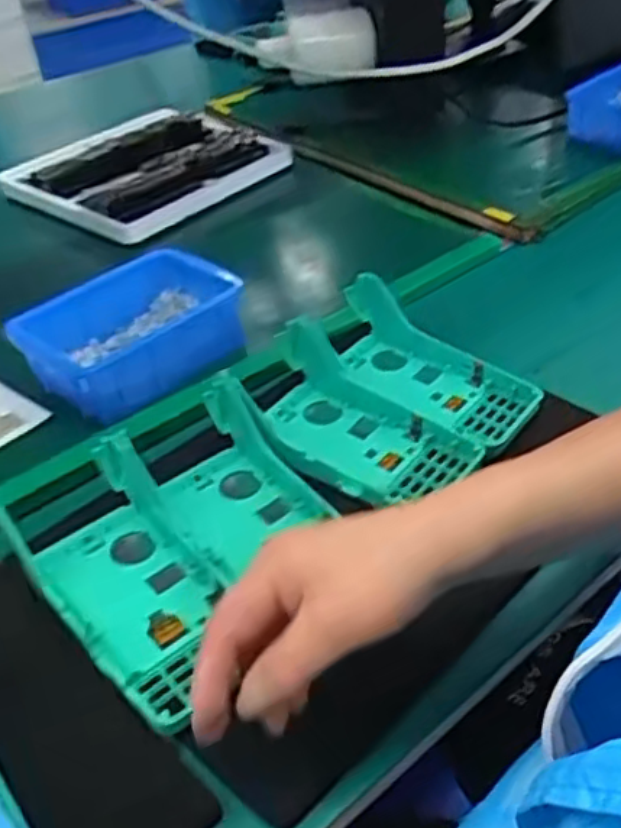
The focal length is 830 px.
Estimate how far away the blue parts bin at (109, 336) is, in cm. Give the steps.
Edges: (39, 382), (242, 281)
Physical span ≈ 16.8 cm
Span in pixels = √((242 - 39)² + (382 - 281)²) = 227 px
Depth = focal length · physical span / span in pixels = 830 · 16.8 / 227 = 61.4 cm
